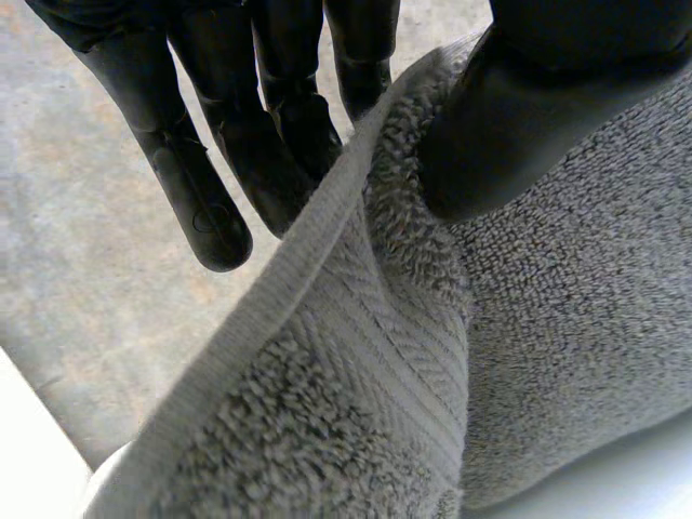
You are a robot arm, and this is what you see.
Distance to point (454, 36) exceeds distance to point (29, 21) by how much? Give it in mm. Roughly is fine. around 212 millimetres
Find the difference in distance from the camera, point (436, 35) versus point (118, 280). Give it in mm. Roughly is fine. around 137 millimetres
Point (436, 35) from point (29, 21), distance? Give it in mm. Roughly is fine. around 611 millimetres
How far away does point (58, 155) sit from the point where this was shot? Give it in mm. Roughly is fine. around 572 millimetres
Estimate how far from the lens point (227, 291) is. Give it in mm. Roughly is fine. around 665 millimetres
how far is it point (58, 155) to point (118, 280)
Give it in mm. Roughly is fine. around 187 millimetres
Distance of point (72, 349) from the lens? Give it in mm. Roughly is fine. around 599 millimetres
